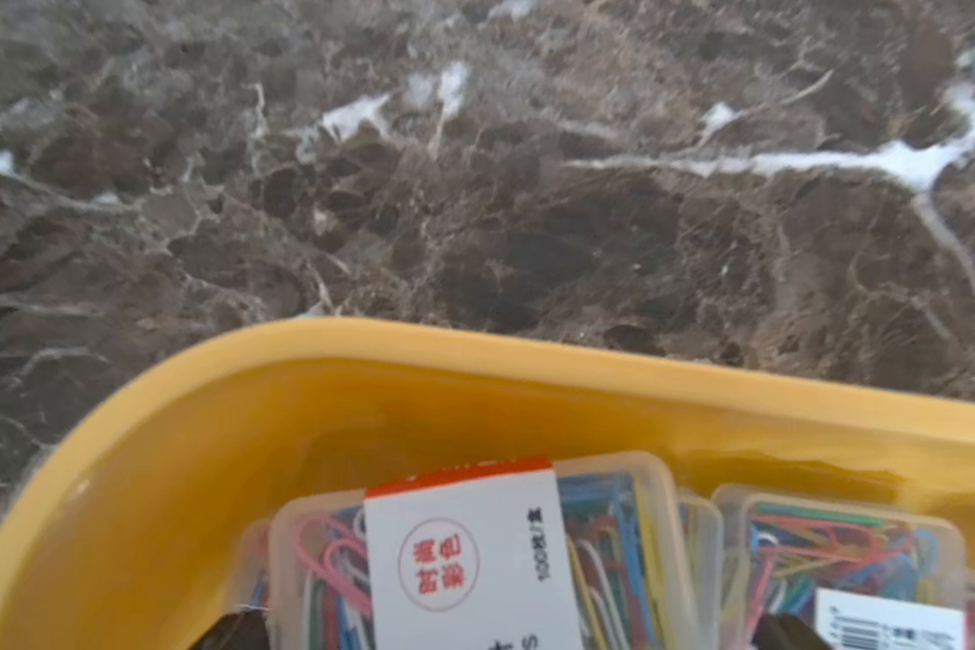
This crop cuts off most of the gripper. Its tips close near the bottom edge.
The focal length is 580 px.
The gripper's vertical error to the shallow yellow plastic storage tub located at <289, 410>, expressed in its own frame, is 28 mm up.
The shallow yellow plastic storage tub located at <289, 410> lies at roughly 101 mm from the camera.
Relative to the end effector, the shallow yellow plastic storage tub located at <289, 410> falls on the left.
